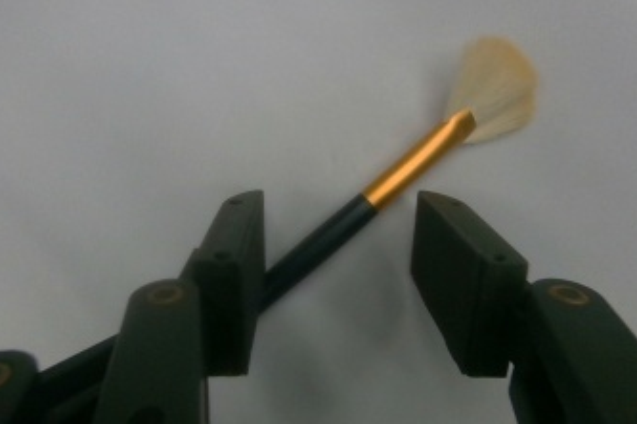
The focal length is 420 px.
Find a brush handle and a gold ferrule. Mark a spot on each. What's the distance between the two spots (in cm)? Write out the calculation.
Brush handle: at (351, 218), depth ~ 11.3 cm
Gold ferrule: at (446, 136), depth ~ 11.4 cm
Difference in the image plane ~ 3.5 cm
Depth difference = 11.4 - 11.3 = 0.1 cm
Distance = sqrt(difference in the image plane**2 + depth difference**2) = sqrt(3.5**2 + 0.1**2) = 3.5 cm
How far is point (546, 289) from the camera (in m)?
0.067
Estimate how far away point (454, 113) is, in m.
0.115
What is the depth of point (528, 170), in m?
0.116
